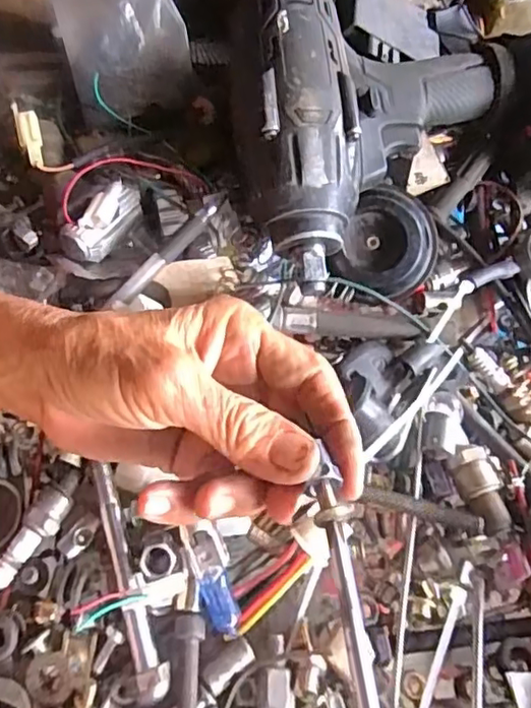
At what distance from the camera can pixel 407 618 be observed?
0.286 meters

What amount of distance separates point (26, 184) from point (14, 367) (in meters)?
0.166

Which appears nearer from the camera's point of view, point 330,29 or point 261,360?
point 261,360

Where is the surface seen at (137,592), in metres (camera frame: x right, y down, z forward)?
(-0.053, 0.091, 0.260)

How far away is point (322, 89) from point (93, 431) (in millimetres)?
200

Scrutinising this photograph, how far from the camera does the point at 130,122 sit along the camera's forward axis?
0.352 m

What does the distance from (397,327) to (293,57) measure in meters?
0.154

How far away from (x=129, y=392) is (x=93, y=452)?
52 mm

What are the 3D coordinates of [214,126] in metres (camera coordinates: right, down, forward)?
(-0.033, -0.143, 0.348)

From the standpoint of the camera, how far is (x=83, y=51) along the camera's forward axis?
1.128 feet

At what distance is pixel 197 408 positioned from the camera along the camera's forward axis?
0.699 ft

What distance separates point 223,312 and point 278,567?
0.385 ft

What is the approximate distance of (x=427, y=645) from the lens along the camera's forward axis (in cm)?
28.6

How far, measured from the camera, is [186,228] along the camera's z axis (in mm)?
315

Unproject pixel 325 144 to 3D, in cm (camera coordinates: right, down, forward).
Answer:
(2.9, -10.8, 29.1)

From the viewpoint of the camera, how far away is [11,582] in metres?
0.274

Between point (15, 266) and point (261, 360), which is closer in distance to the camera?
point (261, 360)

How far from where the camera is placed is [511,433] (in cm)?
32.7

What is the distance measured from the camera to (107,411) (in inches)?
8.67

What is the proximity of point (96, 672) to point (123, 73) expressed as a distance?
30.7 cm
